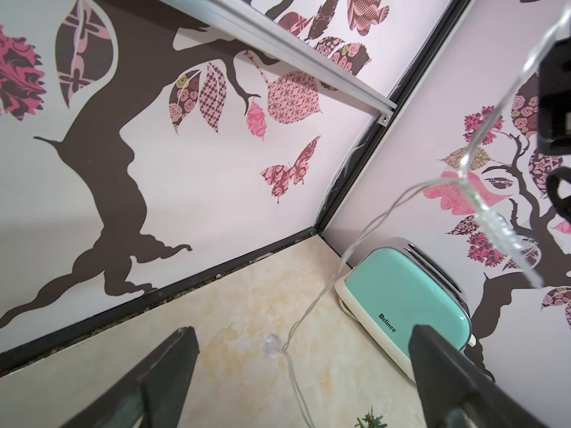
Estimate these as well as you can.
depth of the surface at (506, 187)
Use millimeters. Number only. 547
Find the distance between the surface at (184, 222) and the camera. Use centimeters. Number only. 43.6
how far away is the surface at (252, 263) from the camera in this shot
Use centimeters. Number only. 61.9
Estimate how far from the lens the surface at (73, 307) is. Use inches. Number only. 14.4
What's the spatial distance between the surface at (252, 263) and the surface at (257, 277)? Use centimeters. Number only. 5.8
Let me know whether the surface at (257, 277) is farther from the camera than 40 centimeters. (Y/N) Y
